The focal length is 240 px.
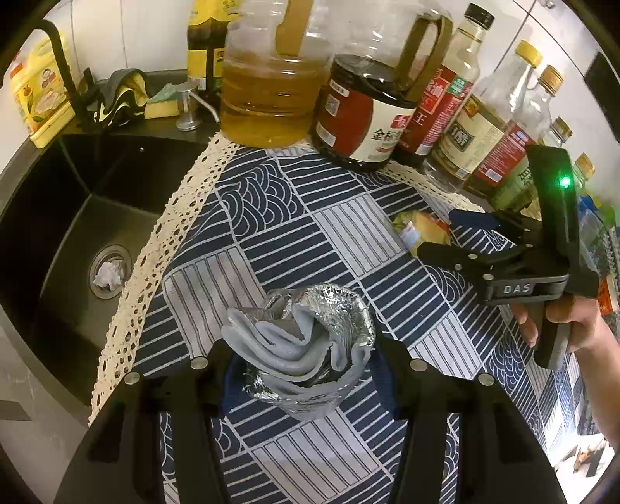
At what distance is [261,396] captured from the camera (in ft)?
0.246

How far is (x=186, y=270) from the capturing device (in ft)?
0.560

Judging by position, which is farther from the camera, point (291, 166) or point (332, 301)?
point (291, 166)

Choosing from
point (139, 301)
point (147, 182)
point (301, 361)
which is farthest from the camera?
point (147, 182)

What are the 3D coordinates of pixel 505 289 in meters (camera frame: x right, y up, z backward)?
(0.125, -0.019, -0.116)

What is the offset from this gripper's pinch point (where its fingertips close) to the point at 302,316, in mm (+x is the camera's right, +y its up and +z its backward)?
(-3, 15, 50)

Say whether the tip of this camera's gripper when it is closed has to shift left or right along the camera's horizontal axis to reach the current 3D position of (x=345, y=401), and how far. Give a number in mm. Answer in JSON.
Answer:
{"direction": "right", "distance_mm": 26}

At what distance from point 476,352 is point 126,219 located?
0.597m

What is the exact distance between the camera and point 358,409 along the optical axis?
0.155 m

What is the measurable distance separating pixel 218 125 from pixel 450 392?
33.1 centimetres

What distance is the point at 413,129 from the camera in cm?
24.0

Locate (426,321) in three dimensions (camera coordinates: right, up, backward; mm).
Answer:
(107, -58, -197)

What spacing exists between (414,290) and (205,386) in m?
0.195

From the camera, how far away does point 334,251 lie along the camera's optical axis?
210 millimetres

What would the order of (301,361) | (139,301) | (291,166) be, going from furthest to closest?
(291,166) → (139,301) → (301,361)

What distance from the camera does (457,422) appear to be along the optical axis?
0.157 m

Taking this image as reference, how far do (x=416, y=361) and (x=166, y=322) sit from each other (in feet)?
0.544

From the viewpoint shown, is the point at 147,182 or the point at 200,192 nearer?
the point at 200,192

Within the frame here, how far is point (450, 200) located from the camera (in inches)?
11.03

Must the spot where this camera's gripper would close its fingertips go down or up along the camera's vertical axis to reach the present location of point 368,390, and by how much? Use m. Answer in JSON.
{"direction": "down", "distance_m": 0.068}

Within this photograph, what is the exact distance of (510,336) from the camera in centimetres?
20.9

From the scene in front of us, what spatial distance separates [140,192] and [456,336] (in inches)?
19.97

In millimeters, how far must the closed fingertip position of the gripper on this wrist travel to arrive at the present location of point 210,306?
83

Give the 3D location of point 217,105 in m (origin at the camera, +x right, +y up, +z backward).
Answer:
(-0.117, 0.191, -0.237)

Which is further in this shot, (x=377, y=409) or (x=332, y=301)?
(x=377, y=409)

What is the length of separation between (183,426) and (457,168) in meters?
0.333

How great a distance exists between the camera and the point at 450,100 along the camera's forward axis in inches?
7.43
